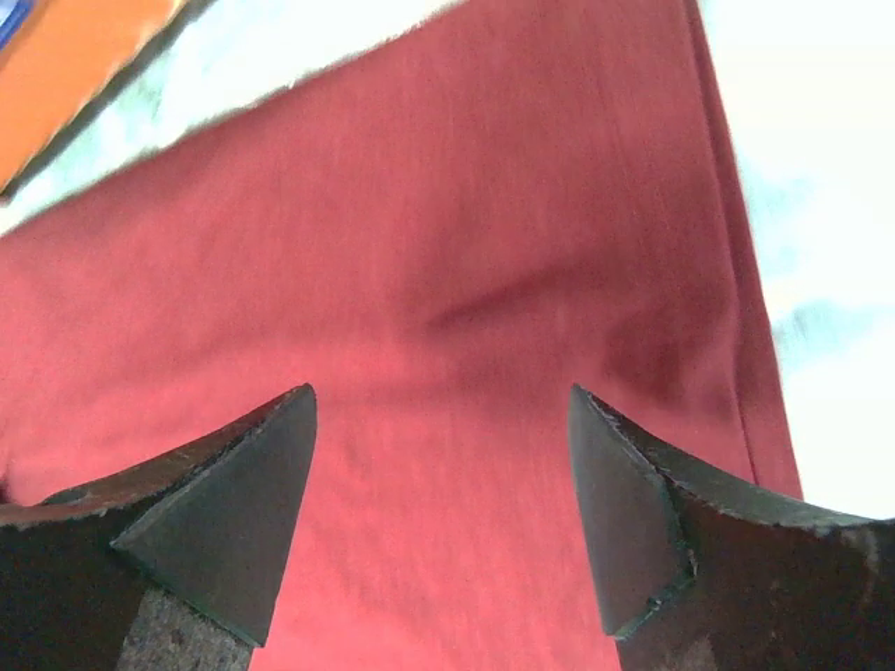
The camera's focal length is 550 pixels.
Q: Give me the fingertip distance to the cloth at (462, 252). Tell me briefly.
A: The cloth at (462, 252) is located 4.6 centimeters from the end effector's fingertips.
